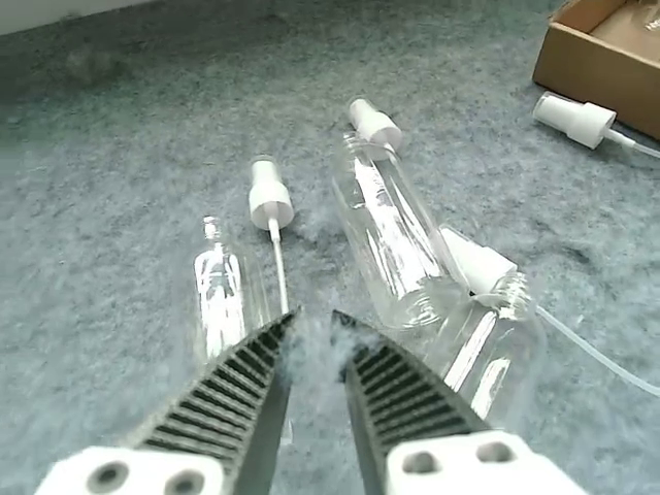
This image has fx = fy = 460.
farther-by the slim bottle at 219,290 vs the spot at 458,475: 6.4 inches
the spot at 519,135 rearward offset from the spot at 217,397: 7.6 inches
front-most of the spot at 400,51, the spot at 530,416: The spot at 530,416
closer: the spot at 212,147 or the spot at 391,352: The spot at 391,352
